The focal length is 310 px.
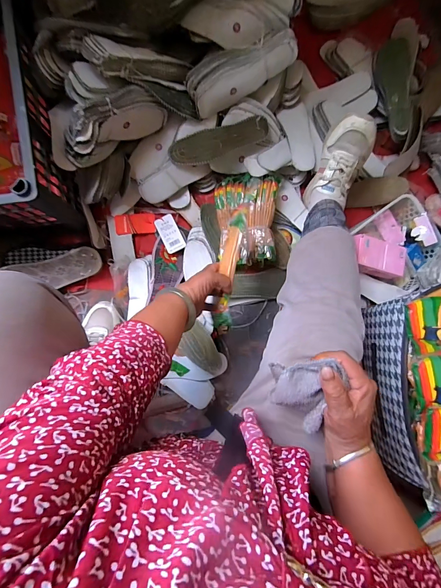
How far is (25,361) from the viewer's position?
0.333 m

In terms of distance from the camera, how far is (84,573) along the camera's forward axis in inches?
5.44

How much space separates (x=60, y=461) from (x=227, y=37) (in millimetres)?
795

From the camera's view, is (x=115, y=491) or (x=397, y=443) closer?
(x=115, y=491)

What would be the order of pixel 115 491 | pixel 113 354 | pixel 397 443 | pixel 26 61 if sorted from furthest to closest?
pixel 26 61, pixel 397 443, pixel 113 354, pixel 115 491

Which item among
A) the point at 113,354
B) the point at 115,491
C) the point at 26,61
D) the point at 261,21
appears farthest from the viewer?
the point at 261,21

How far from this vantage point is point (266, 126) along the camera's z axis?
0.698 m

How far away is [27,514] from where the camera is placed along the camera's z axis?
0.156m

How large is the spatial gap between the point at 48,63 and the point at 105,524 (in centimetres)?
69.8

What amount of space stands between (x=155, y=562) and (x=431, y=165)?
3.115 feet

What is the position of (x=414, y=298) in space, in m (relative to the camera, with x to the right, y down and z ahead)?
(0.293, 0.008, 0.468)

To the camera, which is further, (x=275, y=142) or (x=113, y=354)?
(x=275, y=142)

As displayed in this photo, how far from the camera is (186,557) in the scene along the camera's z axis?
0.516 feet

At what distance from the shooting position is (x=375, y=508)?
0.318 meters

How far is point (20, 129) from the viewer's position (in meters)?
0.472

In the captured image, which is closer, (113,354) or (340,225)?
(113,354)

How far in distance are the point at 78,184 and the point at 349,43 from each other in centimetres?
74.0

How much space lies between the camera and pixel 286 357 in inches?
16.52

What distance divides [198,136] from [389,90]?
456 mm

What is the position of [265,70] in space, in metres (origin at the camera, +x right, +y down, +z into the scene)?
(0.096, -0.473, 0.655)

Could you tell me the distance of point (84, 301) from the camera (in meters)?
0.738

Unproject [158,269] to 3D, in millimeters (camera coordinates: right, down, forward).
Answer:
(-143, -57, 715)

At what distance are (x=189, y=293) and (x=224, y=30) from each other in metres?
0.579
